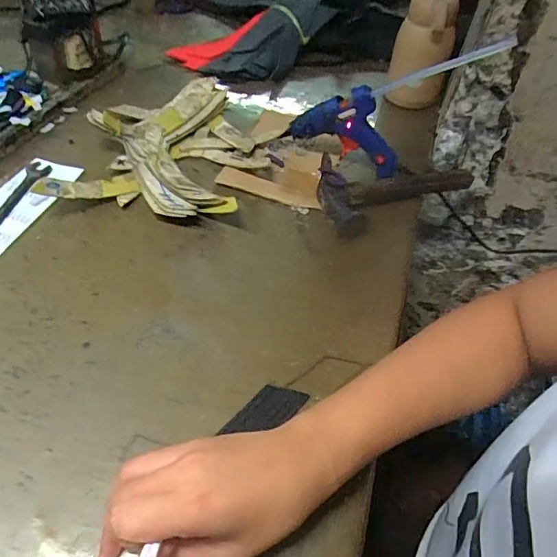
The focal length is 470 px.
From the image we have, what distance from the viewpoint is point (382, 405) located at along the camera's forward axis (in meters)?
0.301

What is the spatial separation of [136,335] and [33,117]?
0.339 meters

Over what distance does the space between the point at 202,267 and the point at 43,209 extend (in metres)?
0.179

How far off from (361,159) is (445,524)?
385mm

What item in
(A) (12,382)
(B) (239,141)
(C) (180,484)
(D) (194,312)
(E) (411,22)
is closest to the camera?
(C) (180,484)

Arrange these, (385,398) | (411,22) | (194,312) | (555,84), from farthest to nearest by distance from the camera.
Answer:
(411,22) > (555,84) > (194,312) > (385,398)

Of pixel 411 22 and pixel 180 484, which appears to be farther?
pixel 411 22

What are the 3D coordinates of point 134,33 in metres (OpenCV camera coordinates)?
(-0.242, -0.412, 0.785)

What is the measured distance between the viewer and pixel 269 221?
1.597 feet

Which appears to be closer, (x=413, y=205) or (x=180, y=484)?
(x=180, y=484)

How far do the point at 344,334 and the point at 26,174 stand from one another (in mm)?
375

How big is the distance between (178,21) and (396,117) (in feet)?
1.635

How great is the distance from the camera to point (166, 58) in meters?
0.708

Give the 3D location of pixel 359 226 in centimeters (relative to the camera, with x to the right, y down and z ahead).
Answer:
(8.5, -5.4, 49.0)

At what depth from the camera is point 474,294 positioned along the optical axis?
69.0 centimetres

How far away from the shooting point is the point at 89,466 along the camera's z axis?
31.6 cm

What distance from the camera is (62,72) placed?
58.7 centimetres

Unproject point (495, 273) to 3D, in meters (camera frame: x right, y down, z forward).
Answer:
(0.303, -0.007, 0.651)

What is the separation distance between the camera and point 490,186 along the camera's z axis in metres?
0.558

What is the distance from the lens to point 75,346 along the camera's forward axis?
1.224 ft

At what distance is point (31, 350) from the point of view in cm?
36.8

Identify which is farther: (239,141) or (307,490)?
(239,141)

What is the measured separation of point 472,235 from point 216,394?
0.424 meters
